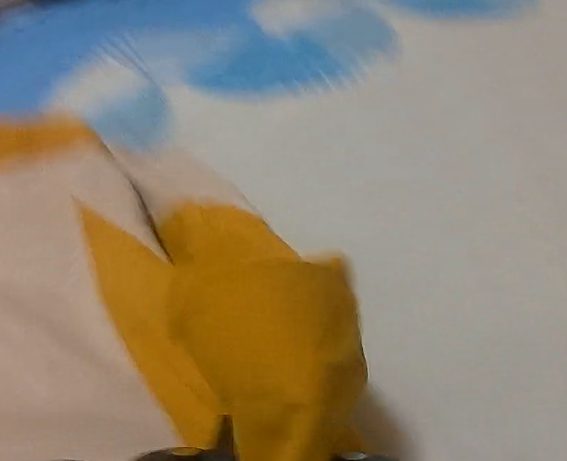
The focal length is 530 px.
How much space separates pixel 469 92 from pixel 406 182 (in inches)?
5.28

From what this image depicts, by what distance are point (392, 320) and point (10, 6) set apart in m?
1.182

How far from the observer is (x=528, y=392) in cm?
18.8

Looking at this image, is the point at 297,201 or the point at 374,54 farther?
the point at 374,54

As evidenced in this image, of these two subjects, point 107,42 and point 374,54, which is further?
point 107,42

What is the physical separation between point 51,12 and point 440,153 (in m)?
0.834

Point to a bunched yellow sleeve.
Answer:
(272, 323)

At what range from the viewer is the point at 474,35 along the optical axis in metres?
0.481

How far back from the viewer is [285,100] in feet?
1.391

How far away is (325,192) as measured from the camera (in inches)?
12.73

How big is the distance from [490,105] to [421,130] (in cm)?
6.9

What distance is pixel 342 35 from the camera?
51.6 cm

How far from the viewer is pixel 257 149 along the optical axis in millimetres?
373

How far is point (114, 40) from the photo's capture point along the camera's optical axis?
0.637 meters

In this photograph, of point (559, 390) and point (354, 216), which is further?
point (354, 216)

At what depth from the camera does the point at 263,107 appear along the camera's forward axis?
0.420m

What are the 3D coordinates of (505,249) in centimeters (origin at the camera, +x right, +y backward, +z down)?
(11.9, -26.2, 0.8)

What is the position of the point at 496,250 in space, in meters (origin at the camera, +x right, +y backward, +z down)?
(0.114, -0.263, 0.008)
